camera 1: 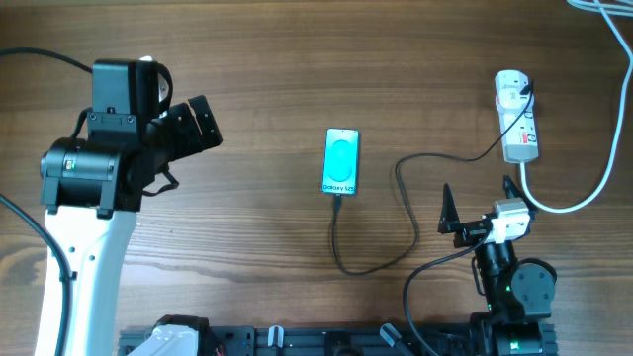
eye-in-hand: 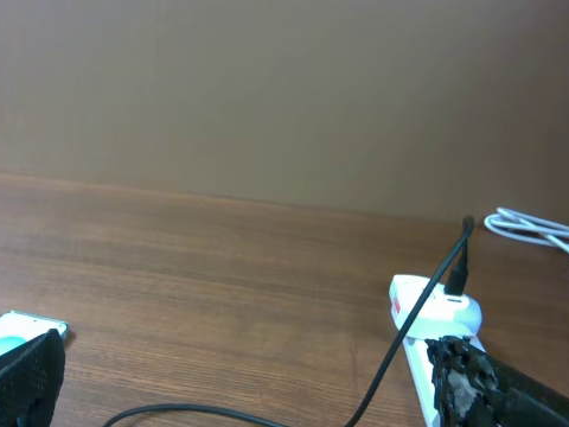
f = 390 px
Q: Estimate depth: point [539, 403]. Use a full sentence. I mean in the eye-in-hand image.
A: The distance from the camera to point [539, 403] is 6.7 centimeters.
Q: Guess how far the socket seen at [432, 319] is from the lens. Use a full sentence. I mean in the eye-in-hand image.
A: As far as I can tell, the socket seen at [432, 319] is 34.3 centimeters from the camera.
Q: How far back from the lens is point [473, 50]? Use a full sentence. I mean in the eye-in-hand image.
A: Measured from the camera, point [473, 50] is 54.0 centimeters away.
